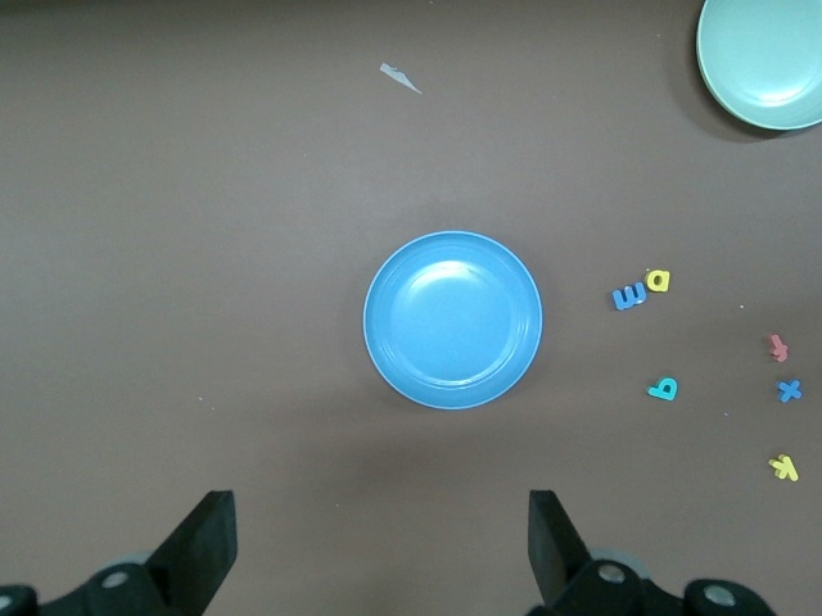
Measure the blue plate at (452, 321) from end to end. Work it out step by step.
True size: about 19.9 cm
Opposite edges: (389, 383), (516, 256)
Apparent size = sqrt((516 - 389)^2 + (383 - 256)^2) = 180 px
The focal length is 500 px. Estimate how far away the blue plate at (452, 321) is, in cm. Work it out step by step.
Distance = focal length * true size / apparent size = 500 * 19.9 / 180 = 55.3 cm
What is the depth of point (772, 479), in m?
0.595
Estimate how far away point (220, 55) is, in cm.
54.8
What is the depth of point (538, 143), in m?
0.562
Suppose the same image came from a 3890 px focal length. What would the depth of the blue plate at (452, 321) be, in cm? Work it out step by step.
Distance = focal length * true size / apparent size = 3890 * 19.9 / 180 = 430.1 cm
